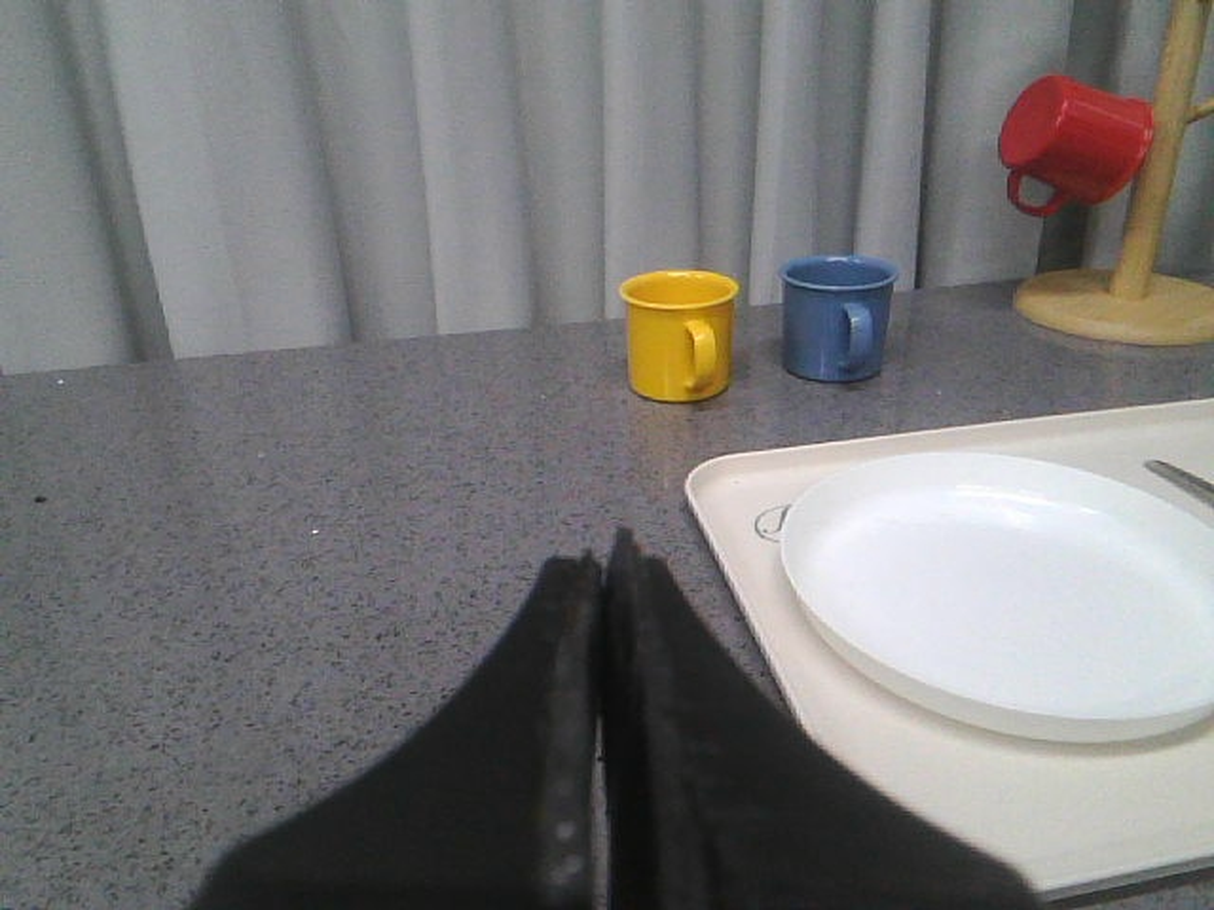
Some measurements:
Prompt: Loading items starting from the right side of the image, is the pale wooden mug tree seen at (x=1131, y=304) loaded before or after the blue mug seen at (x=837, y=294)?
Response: Before

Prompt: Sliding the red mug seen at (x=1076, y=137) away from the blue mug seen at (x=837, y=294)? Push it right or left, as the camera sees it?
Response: Right

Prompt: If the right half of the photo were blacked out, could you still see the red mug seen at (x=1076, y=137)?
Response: No

